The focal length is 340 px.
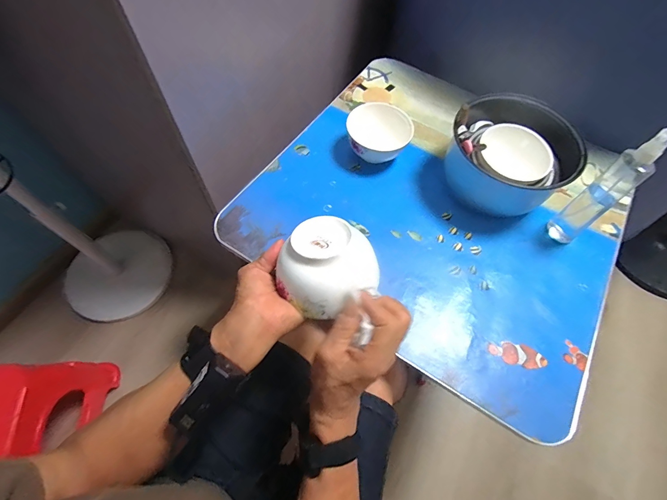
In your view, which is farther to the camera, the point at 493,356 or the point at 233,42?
the point at 233,42

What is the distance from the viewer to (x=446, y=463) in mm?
842

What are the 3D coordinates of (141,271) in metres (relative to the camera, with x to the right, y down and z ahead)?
(-0.559, 0.063, 0.982)

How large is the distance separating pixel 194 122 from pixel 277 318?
0.568 m

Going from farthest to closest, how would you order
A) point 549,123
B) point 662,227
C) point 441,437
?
point 662,227 > point 441,437 > point 549,123

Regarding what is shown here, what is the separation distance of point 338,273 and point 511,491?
2.875ft

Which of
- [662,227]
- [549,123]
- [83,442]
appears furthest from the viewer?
[662,227]

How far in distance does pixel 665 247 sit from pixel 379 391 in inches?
48.01

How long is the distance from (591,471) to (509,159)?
2.879ft

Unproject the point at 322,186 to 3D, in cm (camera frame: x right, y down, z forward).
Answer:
(-2.0, -11.6, 61.3)

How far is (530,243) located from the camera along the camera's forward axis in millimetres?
577

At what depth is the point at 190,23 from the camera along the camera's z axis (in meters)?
0.568

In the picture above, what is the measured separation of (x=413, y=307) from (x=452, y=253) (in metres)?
0.118

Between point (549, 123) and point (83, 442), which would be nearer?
point (83, 442)

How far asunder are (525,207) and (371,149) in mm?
277

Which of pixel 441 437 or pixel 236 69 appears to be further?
pixel 441 437

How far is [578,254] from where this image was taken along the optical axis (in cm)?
57.0

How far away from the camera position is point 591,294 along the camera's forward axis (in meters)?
0.537

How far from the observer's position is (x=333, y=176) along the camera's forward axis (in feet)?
2.052

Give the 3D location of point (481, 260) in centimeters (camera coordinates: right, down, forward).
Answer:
(24.3, 1.7, 55.3)

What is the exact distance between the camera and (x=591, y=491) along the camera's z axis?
853 mm

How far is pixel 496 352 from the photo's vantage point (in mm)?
481

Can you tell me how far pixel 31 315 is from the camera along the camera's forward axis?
0.904m
